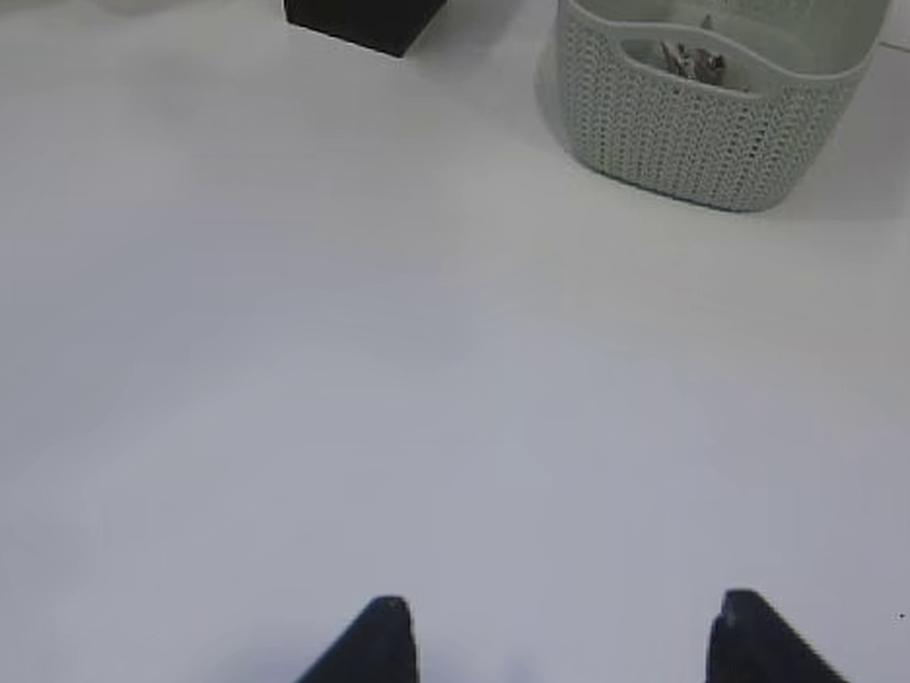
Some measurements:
* **the basket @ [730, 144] along-axis offset from the gripper tips:** 36.4cm
* **wrist image vertical delta from the tool axis to the basket:** 0.4cm up
* **the basket left or right of hand:** right
